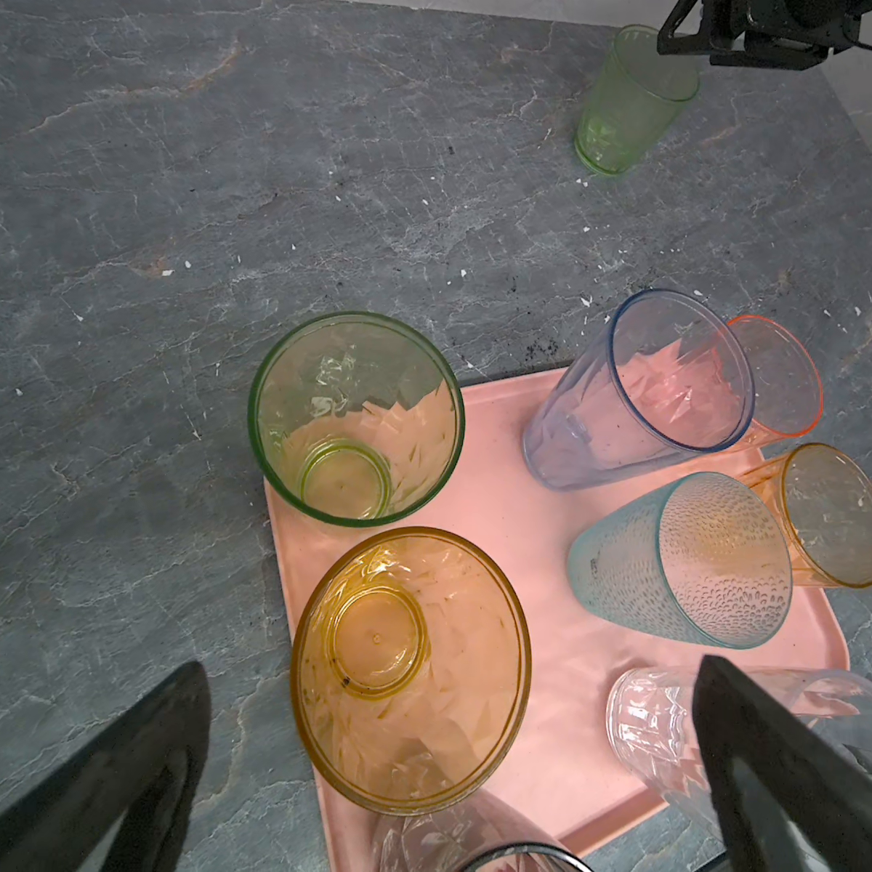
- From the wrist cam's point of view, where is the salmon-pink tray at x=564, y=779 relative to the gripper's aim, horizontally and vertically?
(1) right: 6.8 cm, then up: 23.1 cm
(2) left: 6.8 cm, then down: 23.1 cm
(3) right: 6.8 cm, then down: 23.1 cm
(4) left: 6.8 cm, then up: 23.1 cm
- 3
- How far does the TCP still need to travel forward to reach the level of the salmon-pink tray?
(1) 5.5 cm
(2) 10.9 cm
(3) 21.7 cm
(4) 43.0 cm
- 2
